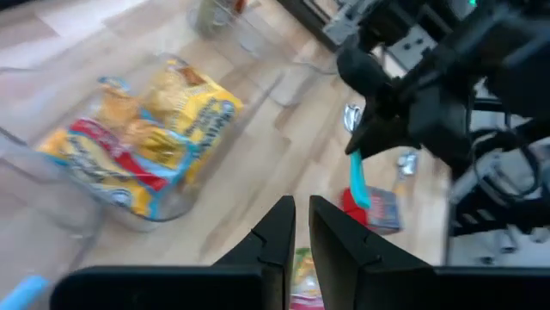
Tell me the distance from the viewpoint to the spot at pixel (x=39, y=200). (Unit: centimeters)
about 26.0 cm
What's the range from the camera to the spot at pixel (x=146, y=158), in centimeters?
about 26.5 cm
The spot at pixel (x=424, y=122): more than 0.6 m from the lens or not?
no
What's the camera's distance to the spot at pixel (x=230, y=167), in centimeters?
about 37.5 cm
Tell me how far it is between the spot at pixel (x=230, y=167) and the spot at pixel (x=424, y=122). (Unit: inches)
about 9.3 in
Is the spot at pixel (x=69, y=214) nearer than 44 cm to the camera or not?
yes
